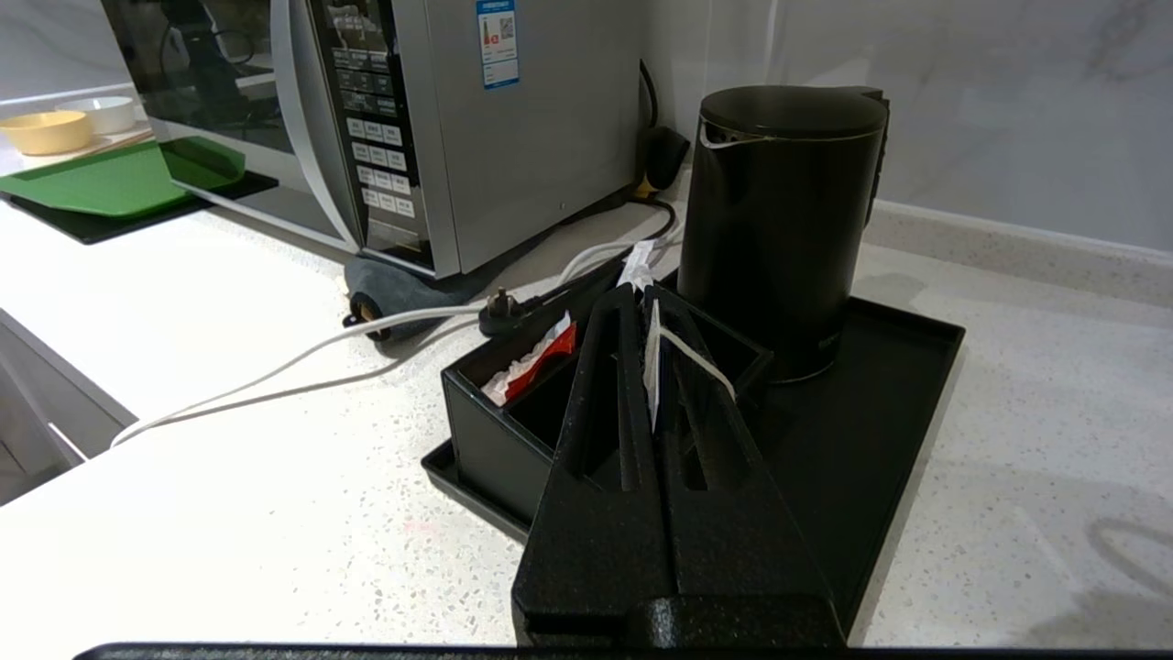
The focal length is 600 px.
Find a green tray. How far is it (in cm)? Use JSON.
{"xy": [109, 178], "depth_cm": 78.8}
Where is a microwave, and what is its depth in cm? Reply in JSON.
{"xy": [476, 129], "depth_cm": 49.1}
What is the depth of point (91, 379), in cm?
46.4
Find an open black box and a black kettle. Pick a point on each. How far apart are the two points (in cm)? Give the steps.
Open black box: at (514, 395), depth ~ 30.6 cm
Black kettle: at (780, 229), depth ~ 37.6 cm
Difference across the image ~ 18.6 cm
Depth difference = 37.6 - 30.6 = 7.0 cm
Total distance = sqrt(difference across the image**2 + depth difference**2) = sqrt(18.6**2 + 7.0**2) = 19.9 cm
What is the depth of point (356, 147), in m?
0.491
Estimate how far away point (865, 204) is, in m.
0.392
